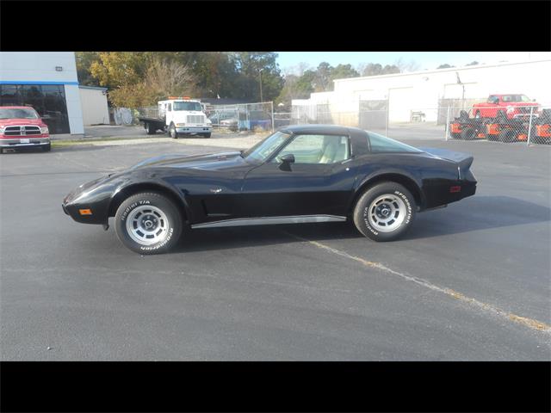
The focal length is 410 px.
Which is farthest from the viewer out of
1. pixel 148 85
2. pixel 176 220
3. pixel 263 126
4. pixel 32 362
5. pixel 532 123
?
pixel 148 85

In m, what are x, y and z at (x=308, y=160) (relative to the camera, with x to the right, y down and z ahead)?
(0.41, -0.57, 5.03)

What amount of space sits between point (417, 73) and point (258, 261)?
4242cm

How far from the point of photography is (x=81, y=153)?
1616 centimetres

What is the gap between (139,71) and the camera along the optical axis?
48.1 meters

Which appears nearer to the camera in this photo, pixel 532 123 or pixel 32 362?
pixel 32 362

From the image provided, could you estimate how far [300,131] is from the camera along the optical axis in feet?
16.8

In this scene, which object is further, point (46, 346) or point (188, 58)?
point (188, 58)

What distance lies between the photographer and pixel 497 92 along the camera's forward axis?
3412cm

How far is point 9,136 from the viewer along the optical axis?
15508mm

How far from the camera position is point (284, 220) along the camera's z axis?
4.90 m

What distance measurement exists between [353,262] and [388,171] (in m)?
1.27

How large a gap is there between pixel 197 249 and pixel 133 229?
0.76 m

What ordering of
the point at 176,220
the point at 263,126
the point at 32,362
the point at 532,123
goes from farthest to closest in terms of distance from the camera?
the point at 263,126 > the point at 532,123 > the point at 176,220 > the point at 32,362

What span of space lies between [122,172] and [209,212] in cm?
116

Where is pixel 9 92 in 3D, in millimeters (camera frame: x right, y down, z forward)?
(-14707, -6296, 22625)

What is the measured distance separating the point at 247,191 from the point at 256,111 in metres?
24.3

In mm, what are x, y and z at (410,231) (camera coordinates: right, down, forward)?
(1801, 340, 5480)

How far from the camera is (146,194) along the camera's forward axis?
457cm

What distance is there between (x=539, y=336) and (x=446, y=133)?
17.8 meters

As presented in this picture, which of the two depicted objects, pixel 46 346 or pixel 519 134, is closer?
pixel 46 346

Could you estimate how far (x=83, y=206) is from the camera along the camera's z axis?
453 centimetres

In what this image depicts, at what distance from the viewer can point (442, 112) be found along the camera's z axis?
33.1 m
